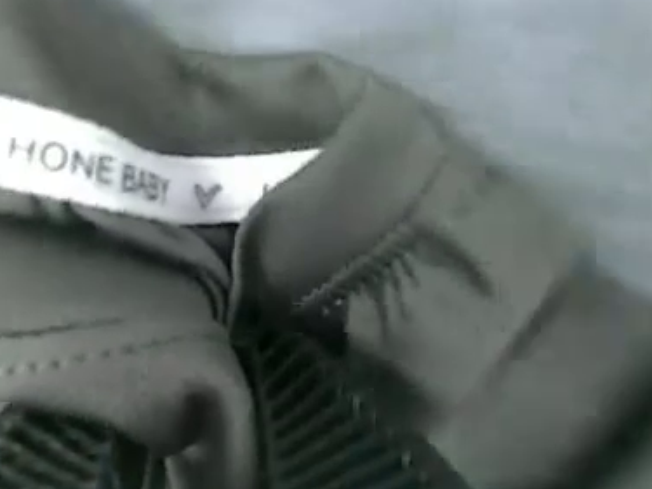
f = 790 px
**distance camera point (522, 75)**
about 4.6 inches

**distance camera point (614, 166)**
about 4.8 inches

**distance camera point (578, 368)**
about 5.3 inches

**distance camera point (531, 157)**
about 4.8 inches

